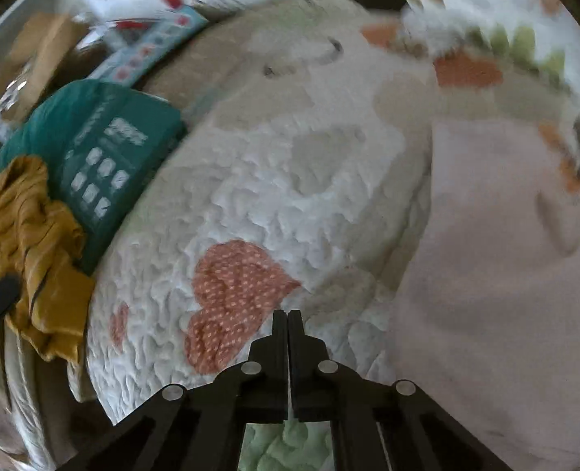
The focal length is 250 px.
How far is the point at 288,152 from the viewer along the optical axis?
0.195 meters

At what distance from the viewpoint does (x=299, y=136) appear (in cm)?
19.9

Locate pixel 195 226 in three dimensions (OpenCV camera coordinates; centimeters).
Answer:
(-7.7, -0.8, 19.5)

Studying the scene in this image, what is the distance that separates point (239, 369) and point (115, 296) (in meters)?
0.203

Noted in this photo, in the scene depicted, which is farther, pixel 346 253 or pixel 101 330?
pixel 101 330

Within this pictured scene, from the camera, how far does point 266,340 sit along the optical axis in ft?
0.304

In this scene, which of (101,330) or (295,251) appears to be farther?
(101,330)

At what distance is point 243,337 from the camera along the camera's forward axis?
0.452 feet

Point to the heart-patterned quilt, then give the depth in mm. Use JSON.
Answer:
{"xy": [285, 182], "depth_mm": 182}

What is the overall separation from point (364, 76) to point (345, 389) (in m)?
0.259

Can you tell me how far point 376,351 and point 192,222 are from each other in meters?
0.168

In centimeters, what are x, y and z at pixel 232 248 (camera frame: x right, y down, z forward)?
(-4.0, 0.9, 17.3)

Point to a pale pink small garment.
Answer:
[488, 280]

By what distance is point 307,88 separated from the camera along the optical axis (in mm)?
228

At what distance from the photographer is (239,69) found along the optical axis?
0.314 m

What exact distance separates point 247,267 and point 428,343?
4.68 inches

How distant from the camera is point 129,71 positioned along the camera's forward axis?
0.298 metres

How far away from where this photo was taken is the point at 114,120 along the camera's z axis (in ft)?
0.812

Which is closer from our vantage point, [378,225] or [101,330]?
[378,225]
